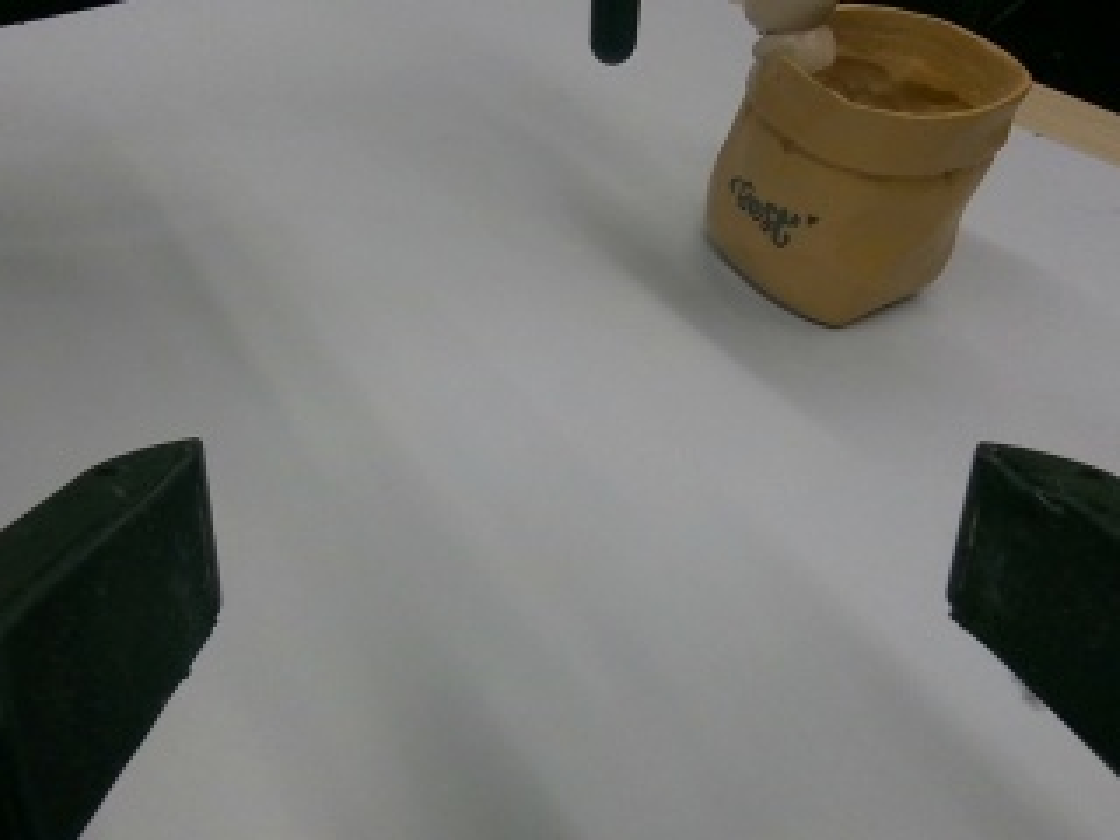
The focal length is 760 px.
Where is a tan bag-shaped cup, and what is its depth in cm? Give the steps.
Position in the image: (859, 159)
Endpoints: (738, 105), (960, 209)
Apparent size = sqrt((960 - 738)^2 + (209 - 105)^2) = 245 px
Physical size ≈ 7.5 cm
Depth = focal length * physical size / apparent size = 760 * 7.5 / 245 = 23.3 cm
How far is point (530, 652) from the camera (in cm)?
18.2
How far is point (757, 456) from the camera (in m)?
0.221
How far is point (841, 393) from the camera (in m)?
0.238
